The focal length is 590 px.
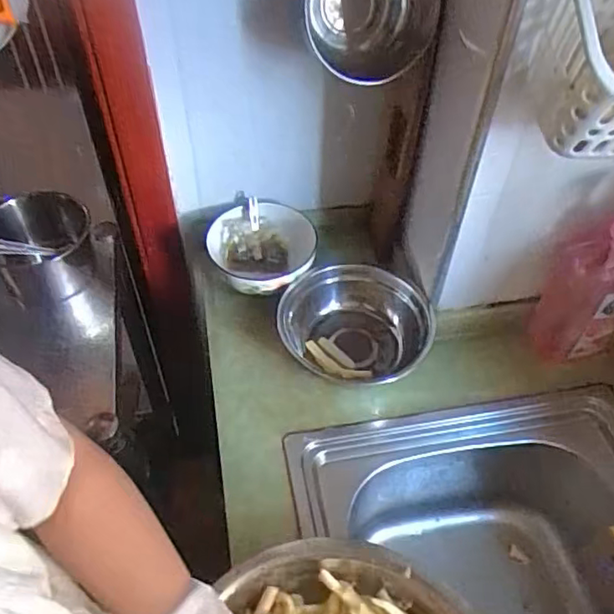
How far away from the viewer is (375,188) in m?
0.94

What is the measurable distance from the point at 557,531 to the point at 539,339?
265 mm

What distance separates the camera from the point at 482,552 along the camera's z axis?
2.797 feet

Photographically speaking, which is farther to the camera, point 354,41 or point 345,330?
point 345,330

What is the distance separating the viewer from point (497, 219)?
2.321 ft

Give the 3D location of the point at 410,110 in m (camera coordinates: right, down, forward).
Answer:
(0.138, -0.262, 0.795)

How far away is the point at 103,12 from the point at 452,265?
516mm

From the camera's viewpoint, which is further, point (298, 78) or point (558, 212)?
point (298, 78)

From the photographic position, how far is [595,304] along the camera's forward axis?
27.68 inches

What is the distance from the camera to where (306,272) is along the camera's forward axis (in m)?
0.81

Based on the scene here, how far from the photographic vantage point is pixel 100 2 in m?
0.67

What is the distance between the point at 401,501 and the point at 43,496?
55.8 centimetres

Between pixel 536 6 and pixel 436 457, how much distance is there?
1.662ft

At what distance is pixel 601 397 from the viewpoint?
0.76 m

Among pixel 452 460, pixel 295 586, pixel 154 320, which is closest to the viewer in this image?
pixel 295 586

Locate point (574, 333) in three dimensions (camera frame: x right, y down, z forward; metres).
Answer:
(0.334, 0.033, 0.746)

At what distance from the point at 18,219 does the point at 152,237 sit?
19.9 centimetres

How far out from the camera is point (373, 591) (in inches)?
22.21

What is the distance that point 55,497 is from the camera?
1.261ft

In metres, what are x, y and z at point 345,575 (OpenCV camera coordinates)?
(0.037, 0.258, 0.569)

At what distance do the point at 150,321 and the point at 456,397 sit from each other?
647 millimetres

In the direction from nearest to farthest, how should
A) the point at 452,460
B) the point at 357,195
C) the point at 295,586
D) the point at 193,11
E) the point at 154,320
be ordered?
the point at 295,586
the point at 452,460
the point at 193,11
the point at 357,195
the point at 154,320
